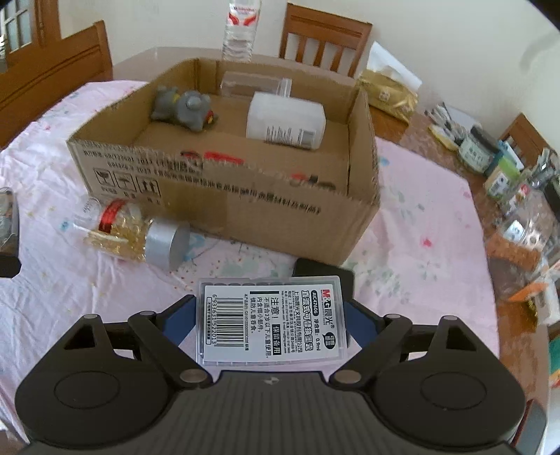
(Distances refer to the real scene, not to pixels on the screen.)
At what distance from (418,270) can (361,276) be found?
69 mm

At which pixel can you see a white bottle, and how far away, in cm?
[285,120], 25.6 cm

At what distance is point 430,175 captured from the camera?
0.33 metres

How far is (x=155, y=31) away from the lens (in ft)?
3.31

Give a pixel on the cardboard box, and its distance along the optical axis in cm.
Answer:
[245,196], 16.9 cm

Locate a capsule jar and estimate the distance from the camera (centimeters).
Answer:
(135,232), 16.4 centimeters

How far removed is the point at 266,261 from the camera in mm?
212

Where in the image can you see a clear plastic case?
(271,320)

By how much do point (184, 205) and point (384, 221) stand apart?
198 millimetres

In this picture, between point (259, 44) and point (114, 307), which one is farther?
point (259, 44)

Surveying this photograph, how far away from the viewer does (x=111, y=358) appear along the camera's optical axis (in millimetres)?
56

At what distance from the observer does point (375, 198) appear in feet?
0.53

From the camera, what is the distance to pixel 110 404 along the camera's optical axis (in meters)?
0.04

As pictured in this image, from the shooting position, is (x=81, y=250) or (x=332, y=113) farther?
(x=332, y=113)

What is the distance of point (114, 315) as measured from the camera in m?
0.17

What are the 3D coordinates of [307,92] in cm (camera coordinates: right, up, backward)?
(5.1, 20.6, -32.2)

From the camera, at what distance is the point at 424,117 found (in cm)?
48.6

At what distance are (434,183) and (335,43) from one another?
0.99 m

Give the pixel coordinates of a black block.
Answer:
[320, 270]

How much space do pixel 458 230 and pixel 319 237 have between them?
22.7 centimetres

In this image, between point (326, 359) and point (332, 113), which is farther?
point (332, 113)

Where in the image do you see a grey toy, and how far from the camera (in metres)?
[184, 108], 0.249 metres

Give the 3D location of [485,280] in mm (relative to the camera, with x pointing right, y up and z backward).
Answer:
(259, -49, -233)
